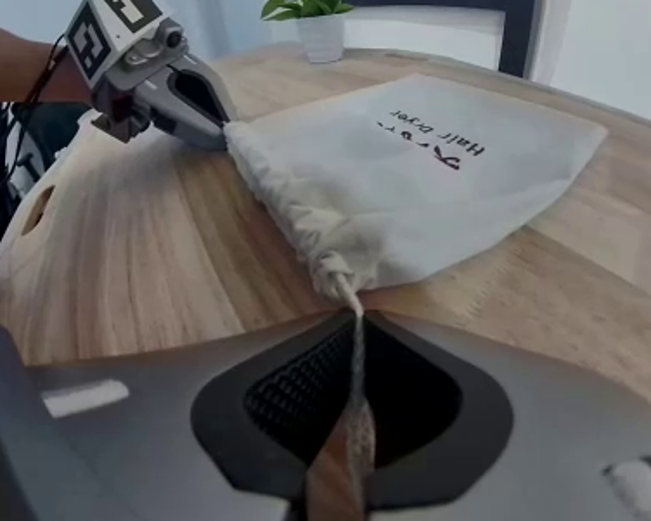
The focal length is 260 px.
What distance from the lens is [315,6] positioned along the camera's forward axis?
34.1cm

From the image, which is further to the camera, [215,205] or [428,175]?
[215,205]

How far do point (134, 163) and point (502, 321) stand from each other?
1.231 ft

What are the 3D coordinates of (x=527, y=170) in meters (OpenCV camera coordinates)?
(0.147, -0.059, 0.149)

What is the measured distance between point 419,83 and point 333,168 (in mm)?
210

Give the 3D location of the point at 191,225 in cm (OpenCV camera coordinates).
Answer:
(-9.7, -2.1, 18.3)

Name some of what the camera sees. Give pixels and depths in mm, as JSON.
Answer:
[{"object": "bag", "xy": [407, 173], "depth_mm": 160}]

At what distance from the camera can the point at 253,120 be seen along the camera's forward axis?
276 mm

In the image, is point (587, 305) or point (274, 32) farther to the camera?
point (274, 32)

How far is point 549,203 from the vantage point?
0.133 metres

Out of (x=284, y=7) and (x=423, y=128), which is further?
(x=284, y=7)

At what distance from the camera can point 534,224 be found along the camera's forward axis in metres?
0.129

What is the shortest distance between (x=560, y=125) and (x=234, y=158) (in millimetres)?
324

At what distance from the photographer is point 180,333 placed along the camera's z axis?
13.3 centimetres

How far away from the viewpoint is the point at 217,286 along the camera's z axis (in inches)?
5.82

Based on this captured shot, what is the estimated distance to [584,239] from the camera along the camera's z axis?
0.369 ft

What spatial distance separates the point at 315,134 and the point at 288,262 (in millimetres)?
128

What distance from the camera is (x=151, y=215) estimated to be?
0.199 meters
